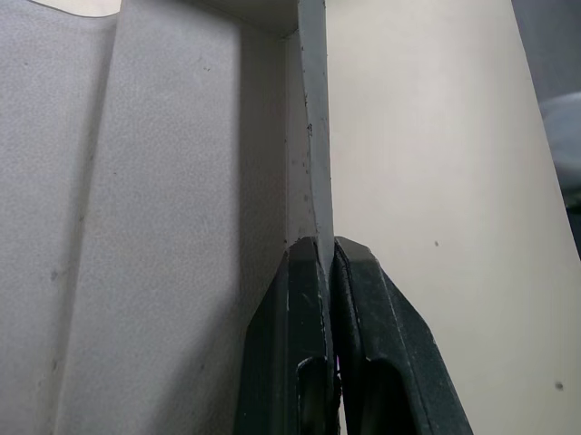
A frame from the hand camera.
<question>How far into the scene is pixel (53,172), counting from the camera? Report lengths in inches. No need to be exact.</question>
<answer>That's 4 in.</answer>
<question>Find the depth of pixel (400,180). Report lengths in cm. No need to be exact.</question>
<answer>13 cm, roughly.</answer>
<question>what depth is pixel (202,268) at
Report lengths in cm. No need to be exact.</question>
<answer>Estimated at 10 cm.</answer>
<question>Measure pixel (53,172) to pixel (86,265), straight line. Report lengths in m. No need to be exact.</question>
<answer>roughly 0.03 m</answer>
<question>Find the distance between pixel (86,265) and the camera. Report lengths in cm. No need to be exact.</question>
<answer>Looks like 9 cm.</answer>
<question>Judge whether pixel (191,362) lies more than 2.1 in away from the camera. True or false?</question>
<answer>true</answer>
